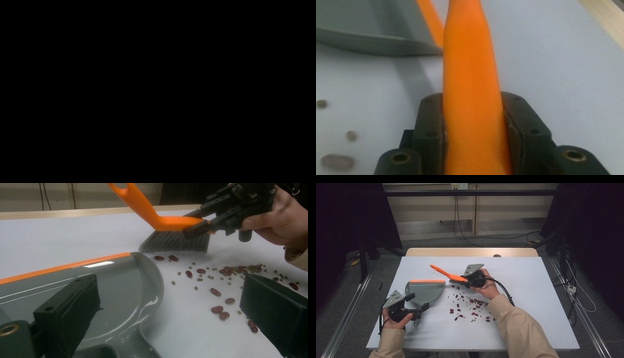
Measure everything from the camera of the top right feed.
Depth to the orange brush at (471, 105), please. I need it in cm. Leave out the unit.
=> 8.5
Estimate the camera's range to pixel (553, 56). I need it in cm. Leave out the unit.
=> 23.7
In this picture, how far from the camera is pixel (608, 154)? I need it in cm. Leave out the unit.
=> 18.6
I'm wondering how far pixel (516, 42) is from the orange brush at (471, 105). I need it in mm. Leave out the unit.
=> 162
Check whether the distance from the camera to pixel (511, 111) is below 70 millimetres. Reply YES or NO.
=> NO
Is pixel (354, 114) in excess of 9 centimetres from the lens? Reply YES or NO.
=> YES
